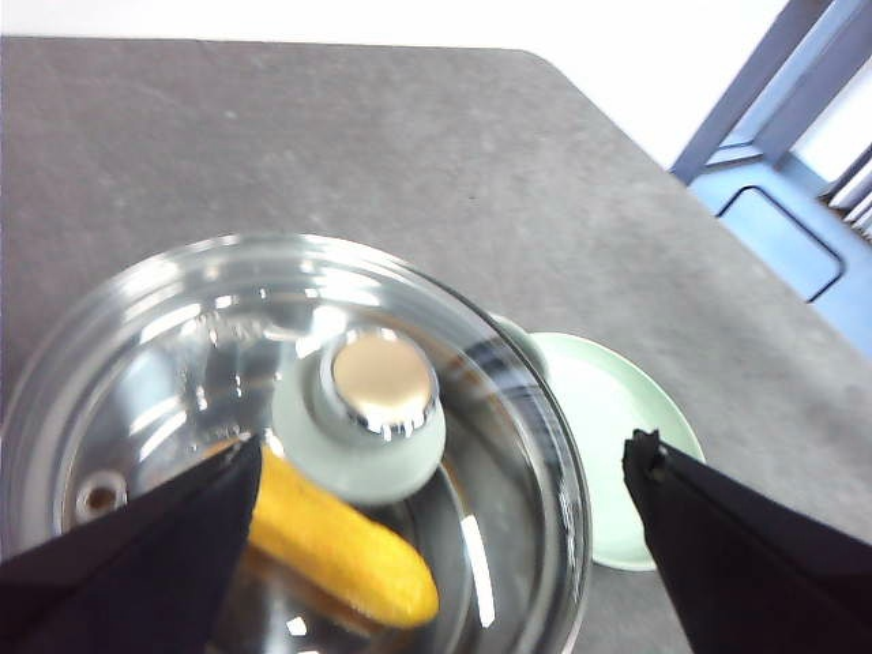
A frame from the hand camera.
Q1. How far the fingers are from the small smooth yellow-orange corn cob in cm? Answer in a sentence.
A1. Right now, the small smooth yellow-orange corn cob is 15.1 cm from the gripper tips.

